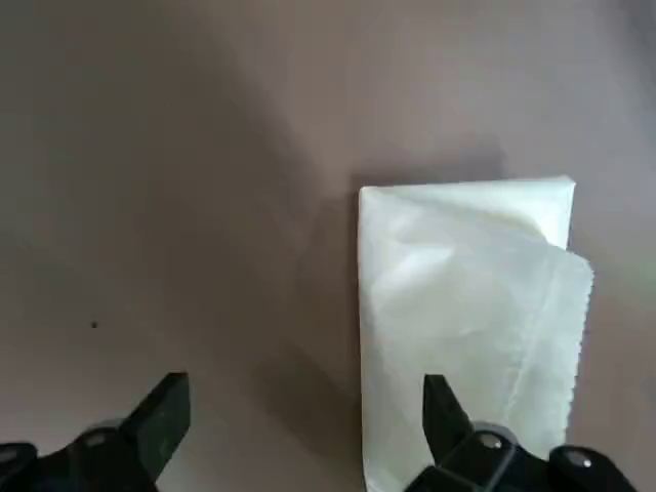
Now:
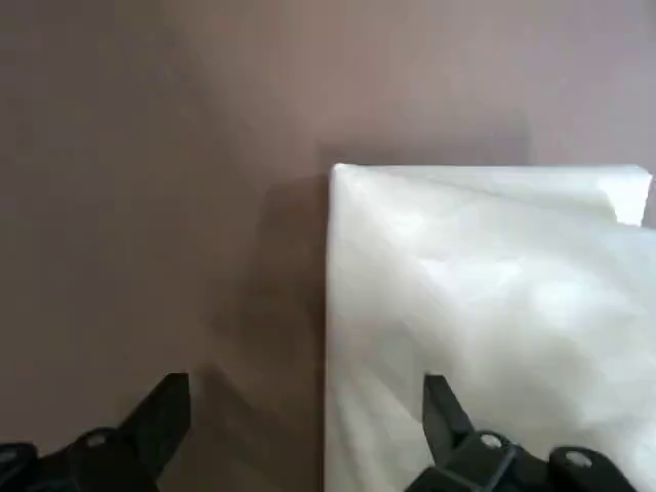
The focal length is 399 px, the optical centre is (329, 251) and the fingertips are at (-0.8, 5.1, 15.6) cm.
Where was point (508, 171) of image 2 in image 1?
[474, 186]
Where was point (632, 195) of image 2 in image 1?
[559, 202]
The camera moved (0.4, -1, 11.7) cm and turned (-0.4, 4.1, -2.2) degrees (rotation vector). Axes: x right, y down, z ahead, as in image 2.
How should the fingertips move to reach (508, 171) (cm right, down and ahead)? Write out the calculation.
Same point in image 1: (474, 186)
Lens distortion: small
With the camera's turn undone = (474, 186) rotated by (0.4, -4.1, 2.2) degrees = (445, 190)
Disparity in x = 445 − 508 = -63 px
Pixels from centre = 445 − 329 = 116 px
Depth = (focal length × move right − pixels from centre × move ahead) / disparity = (399 × 0.4 − 116 × 11.7) / (-63) = (159.6 − 1357.2) / (-63) = -1197.6 / (-63) = 19.0 cm
Right of the camera = (x − centre x) × depth / focal length = (508 − 329) × 19.0 / 399 = 8.5 cm
Down from the camera = (y − centre y) × depth / focal length = (171 − 251) × 19.0 / 399 = -3.8 cm
From the fingertips = (right, down, depth) − fingertips = (8.5, -3.8, 19.0) − (-0.8, 5.1, 15.6) = (9.3, -8.9, 3.4) cm
Between the fingers? no
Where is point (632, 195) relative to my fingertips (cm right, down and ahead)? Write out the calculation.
Same point in image 1: (559, 202)
Lens distortion: small
With the camera's turn undone = (559, 202) rotated by (0.4, -4.1, 2.2) degrees = (524, 209)
Disparity in x = 524 − 632 = -108 px
Pixels from centre = 524 − 329 = 195 px
Depth = (focal length × move right − pixels from centre × move ahead) / disparity = (399 × 0.4 − 195 × 11.7) / (-108) = (159.6 − 2281.5) / (-108) = -2121.9 / (-108) = 19.6 cm
Right of the camera ≈ 15.1 cm
Down from the camera ≈ -2.8 cm
From the fingertips = (right, down, depth) − fingertips = (15.1, -2.8, 19.6) − (-0.8, 5.1, 15.6) = (15.9, -7.9, 4.0) cm
Between the fingers? no
